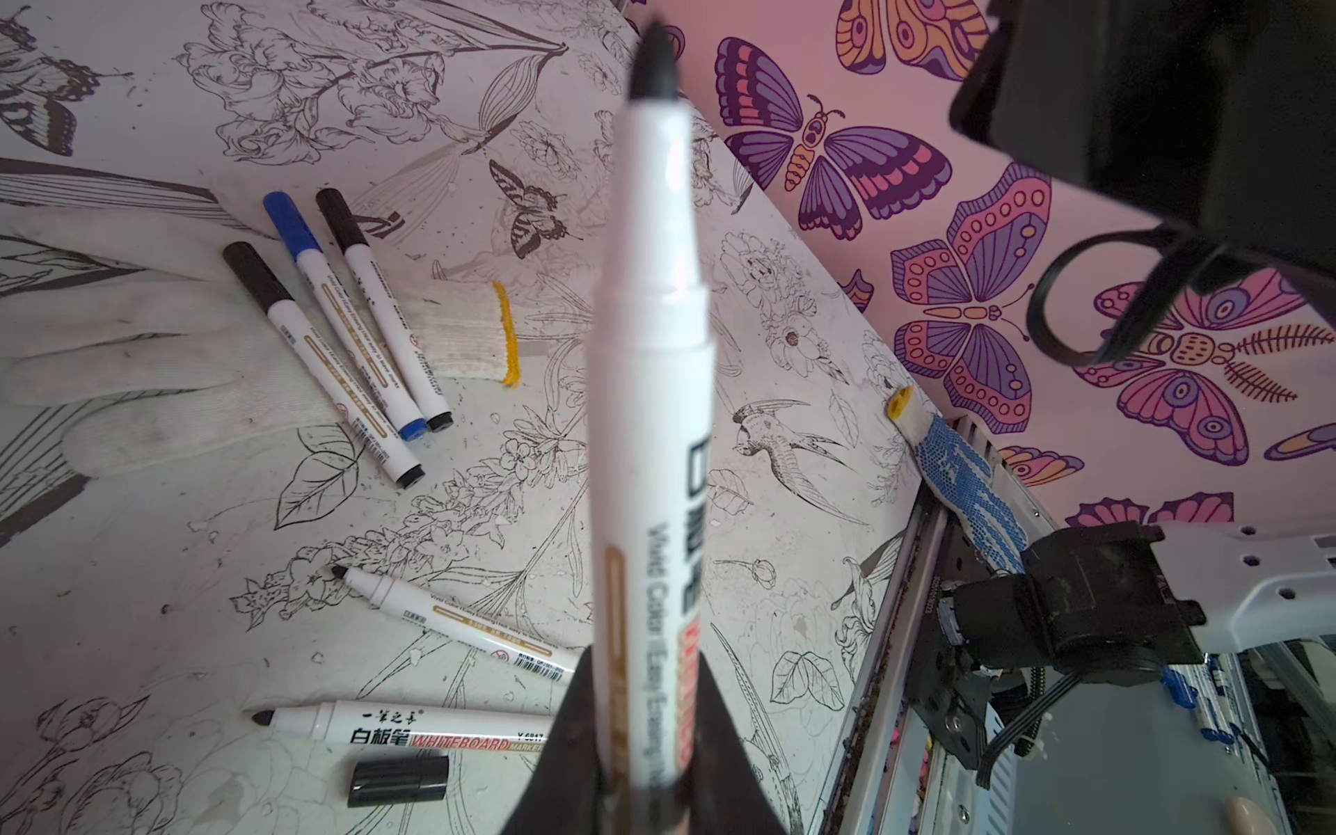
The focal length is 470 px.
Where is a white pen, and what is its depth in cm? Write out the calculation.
Location: (651, 346)
Edges: (589, 427), (711, 426)
Apparent size = sqrt((711 - 589)^2 + (427 - 426)^2) = 122 px
Physical size: about 1.2 cm
Depth = focal length * physical size / apparent size = 470 * 1.2 / 122 = 4.6 cm
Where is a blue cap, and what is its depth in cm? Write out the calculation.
Location: (289, 224)
Edges: (271, 192), (305, 251)
Apparent size = sqrt((305 - 271)^2 + (251 - 192)^2) = 68 px
Physical size: about 3.4 cm
Depth = focal length * physical size / apparent size = 470 * 3.4 / 68 = 23.5 cm
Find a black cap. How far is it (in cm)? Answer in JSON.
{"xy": [387, 781], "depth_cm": 17.9}
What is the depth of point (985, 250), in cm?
53.8
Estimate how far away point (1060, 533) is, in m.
0.341
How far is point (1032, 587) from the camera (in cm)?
34.9
